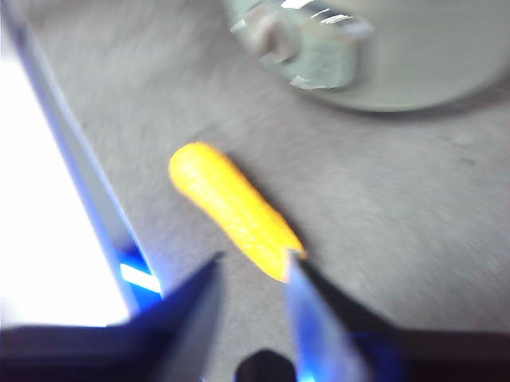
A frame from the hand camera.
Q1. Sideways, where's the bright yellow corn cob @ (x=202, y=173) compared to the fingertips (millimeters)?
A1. left: 44 mm

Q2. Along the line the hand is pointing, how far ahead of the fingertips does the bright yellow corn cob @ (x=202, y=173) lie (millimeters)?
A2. approximately 144 mm

